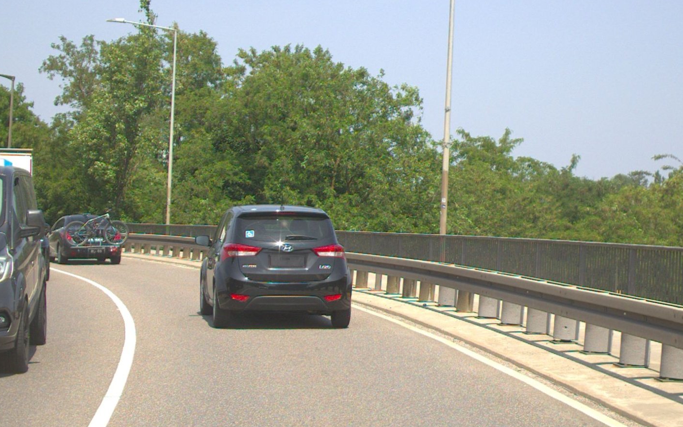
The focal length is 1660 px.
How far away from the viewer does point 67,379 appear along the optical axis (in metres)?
14.8

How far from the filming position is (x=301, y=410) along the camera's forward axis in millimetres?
12583

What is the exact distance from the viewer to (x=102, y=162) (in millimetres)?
72185

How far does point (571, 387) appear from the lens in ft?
46.8

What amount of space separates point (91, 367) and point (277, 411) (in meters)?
3.85

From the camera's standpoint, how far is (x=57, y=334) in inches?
767

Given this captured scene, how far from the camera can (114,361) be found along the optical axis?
54.1 feet

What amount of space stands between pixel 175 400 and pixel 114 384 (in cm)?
124

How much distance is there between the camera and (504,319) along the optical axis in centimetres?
2152

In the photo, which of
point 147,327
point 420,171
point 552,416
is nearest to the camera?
point 552,416

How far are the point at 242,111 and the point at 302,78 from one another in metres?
2.81

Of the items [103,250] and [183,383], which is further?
[103,250]

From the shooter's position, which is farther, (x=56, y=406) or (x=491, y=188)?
(x=491, y=188)

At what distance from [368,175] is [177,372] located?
52.5 meters

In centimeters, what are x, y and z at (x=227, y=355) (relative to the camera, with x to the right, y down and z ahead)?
(-120, 147, 1744)

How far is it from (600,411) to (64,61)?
65829 mm

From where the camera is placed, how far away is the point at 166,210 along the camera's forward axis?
78757 mm

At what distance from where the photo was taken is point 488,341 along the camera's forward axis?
1858cm

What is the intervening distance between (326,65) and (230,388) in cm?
5297

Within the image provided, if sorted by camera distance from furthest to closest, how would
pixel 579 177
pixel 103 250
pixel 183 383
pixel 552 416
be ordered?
pixel 579 177
pixel 103 250
pixel 183 383
pixel 552 416

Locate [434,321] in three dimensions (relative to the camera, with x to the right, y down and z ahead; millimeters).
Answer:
(1222, 1409, 21884)

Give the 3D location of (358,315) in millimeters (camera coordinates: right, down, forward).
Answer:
(211, 1272, 20840)

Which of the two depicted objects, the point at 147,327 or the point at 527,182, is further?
the point at 527,182
